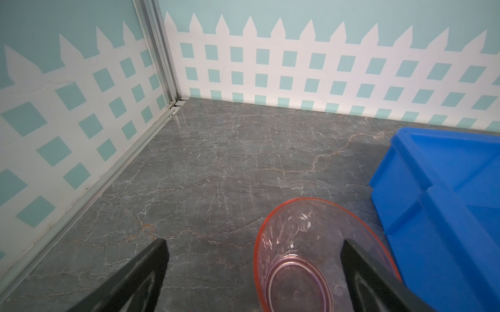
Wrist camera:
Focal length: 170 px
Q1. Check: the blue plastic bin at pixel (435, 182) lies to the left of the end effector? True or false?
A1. false

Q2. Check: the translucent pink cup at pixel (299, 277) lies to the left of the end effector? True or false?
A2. false

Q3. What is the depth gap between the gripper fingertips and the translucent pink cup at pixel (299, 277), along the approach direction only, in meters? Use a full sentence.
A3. The fingertips would draw level with the translucent pink cup at pixel (299, 277) after a forward move of 0.040 meters.

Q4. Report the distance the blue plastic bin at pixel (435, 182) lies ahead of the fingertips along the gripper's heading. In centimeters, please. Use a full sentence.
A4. The axial distance from the jaws to the blue plastic bin at pixel (435, 182) is 4.9 centimeters.

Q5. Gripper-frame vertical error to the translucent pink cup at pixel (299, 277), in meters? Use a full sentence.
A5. The up/down move of the end effector in its own frame that lines it up with the translucent pink cup at pixel (299, 277) is 0.095 meters down.

